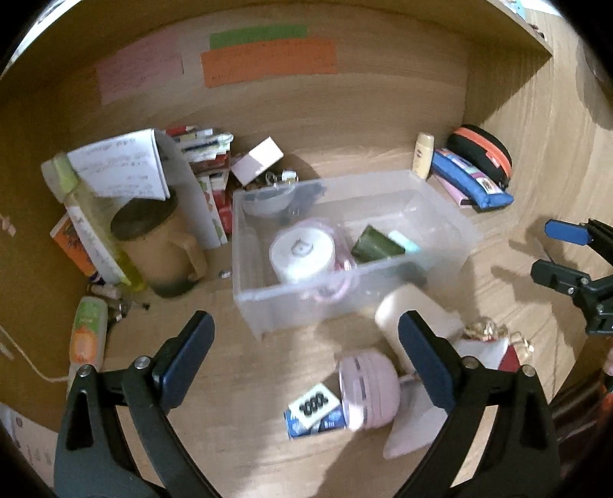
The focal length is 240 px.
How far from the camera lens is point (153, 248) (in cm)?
20.3

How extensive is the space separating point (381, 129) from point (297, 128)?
16.1cm

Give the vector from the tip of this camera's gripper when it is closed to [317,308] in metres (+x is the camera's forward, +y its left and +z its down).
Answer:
(0.082, -0.010, 0.018)

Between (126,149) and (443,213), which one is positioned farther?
(443,213)

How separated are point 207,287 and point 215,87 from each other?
11.33 inches

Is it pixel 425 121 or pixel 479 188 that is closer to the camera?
pixel 479 188

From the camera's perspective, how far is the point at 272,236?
0.330 metres

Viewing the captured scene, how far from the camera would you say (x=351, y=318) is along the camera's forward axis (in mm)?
235

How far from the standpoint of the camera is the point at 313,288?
0.600 ft

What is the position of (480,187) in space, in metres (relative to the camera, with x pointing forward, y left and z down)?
(0.312, -0.295, -0.108)

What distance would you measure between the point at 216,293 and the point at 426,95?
50.5 cm

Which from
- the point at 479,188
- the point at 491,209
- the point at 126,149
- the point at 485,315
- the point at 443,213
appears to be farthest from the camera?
the point at 491,209

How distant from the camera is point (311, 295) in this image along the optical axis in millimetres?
191

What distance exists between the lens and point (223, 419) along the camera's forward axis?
0.163 metres

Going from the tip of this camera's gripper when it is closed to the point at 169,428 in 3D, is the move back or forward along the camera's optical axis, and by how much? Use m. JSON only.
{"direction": "back", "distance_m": 0.089}

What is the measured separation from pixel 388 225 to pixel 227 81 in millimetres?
327

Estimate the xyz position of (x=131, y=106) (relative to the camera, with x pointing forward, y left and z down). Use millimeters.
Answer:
(236, 268, -221)

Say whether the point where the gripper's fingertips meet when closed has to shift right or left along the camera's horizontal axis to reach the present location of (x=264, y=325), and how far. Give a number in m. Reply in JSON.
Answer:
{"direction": "left", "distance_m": 0.039}

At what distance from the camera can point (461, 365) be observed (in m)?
0.062

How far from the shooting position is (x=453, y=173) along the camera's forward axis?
360 millimetres

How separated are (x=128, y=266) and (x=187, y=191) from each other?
128 mm

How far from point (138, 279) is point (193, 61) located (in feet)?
1.053

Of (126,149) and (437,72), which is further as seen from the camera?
(437,72)

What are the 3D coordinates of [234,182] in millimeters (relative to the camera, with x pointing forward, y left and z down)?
(317, 104, -97)

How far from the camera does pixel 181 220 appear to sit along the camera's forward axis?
0.226m

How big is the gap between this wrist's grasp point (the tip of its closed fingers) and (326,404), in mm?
89

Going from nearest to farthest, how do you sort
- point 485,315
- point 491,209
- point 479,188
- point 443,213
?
point 485,315
point 443,213
point 479,188
point 491,209
